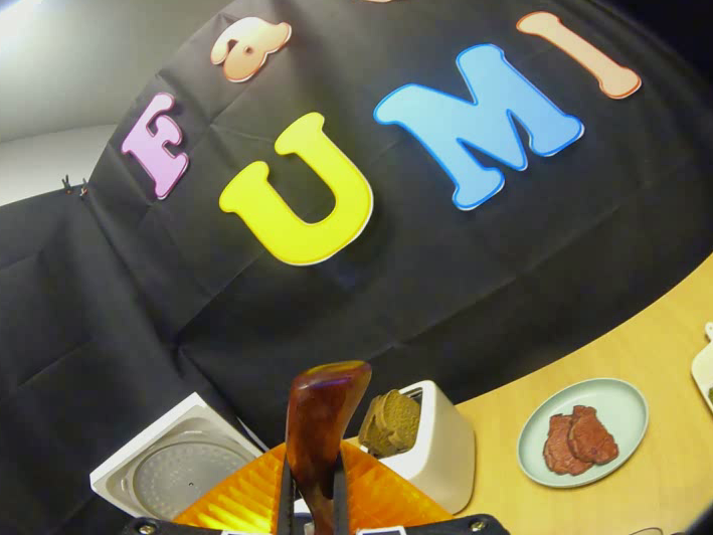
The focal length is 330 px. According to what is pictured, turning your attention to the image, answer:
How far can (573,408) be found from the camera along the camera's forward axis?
378mm

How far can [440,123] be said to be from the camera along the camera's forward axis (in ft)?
1.965

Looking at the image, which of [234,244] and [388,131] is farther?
[234,244]

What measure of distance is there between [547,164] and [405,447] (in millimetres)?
640

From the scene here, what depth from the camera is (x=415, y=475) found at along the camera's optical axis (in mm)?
308

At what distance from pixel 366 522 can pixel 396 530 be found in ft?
0.043

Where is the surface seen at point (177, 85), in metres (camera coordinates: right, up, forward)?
(-0.516, 0.677, 0.745)

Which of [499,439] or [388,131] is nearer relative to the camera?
[499,439]

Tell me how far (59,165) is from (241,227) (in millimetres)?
2027

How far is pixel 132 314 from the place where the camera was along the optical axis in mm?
868

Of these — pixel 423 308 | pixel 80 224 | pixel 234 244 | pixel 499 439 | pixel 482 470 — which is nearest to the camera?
pixel 482 470

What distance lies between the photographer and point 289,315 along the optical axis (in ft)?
2.596

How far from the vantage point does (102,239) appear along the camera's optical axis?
93.9 centimetres

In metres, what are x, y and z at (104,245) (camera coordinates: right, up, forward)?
(-0.918, 0.126, 0.930)

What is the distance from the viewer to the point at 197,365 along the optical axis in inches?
36.21

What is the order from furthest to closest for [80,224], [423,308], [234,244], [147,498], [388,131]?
[80,224] → [234,244] → [423,308] → [388,131] → [147,498]

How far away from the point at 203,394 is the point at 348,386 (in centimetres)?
100.6

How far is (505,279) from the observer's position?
0.636m

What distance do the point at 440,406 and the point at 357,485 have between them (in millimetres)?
404

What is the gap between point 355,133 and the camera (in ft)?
2.155

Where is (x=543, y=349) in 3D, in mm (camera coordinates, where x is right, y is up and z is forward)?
(439, -193, 634)

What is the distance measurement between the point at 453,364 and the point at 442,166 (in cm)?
49.9

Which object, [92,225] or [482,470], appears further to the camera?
[92,225]
